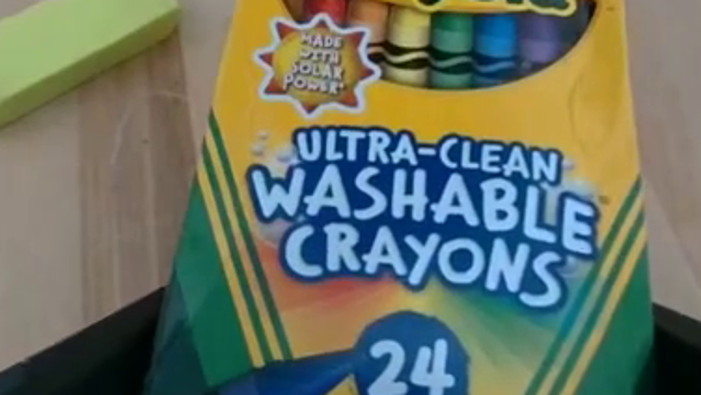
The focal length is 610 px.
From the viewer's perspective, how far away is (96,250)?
113 mm

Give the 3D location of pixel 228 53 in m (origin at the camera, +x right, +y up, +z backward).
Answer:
(-0.021, 0.025, -0.103)

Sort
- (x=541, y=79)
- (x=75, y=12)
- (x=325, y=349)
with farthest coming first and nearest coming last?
(x=75, y=12), (x=541, y=79), (x=325, y=349)

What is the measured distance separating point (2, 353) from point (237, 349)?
52 mm

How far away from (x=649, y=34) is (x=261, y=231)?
0.113 metres

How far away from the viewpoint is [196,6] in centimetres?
13.8

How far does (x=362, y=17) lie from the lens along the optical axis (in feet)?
0.355

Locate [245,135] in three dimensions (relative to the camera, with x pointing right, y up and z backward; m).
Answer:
(-0.017, 0.010, -0.096)

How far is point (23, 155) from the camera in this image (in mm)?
119

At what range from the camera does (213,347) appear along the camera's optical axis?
0.081m

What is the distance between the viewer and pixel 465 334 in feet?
0.276

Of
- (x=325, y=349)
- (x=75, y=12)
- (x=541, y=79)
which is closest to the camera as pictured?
(x=325, y=349)

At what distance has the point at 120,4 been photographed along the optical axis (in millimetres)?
129

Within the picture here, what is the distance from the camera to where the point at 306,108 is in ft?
0.327

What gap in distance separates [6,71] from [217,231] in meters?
0.067

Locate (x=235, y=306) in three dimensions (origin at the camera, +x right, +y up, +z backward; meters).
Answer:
(-0.016, -0.015, -0.084)

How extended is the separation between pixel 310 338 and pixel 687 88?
0.113 metres

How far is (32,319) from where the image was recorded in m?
0.106

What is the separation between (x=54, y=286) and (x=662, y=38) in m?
0.146

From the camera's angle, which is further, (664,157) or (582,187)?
(664,157)

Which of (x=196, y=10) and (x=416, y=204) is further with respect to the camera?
(x=196, y=10)

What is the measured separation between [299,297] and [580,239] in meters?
0.043

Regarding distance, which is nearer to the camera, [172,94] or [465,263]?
[465,263]
